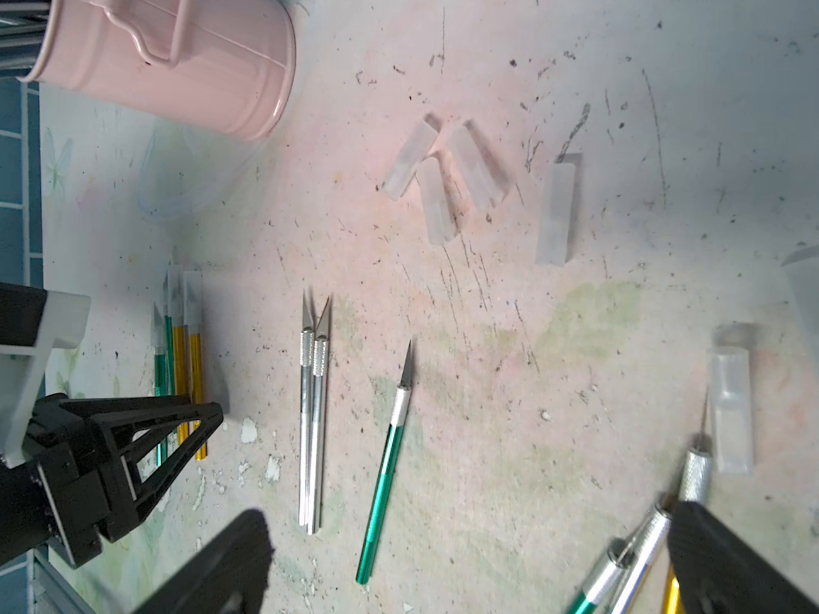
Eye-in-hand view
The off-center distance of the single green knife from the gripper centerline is 4.2 centimeters left.
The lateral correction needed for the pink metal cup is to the left.
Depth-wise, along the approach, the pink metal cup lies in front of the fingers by 18.5 centimeters.
